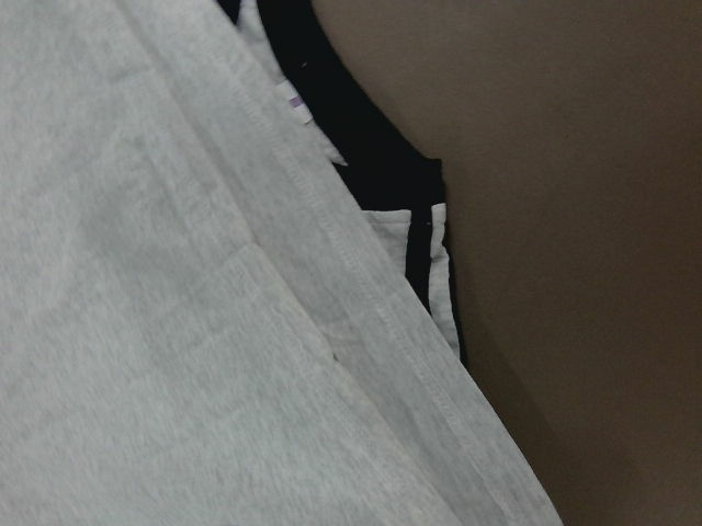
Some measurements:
(1) I need to know which is nearer the camera, point 543,213 or point 208,63.
Solution: point 543,213
(2) Could you check which is nearer to the camera, point 115,456 or point 676,68?
Solution: point 676,68
(3) Which object, point 352,152 or point 49,221, has more distance to the camera?
Solution: point 49,221
(4) Is the separation between point 371,470 and the camera under 58 centimeters?
Solution: yes
(5) Point 115,456 from point 49,221, distance, in centimeters?
Solution: 14.2 centimeters
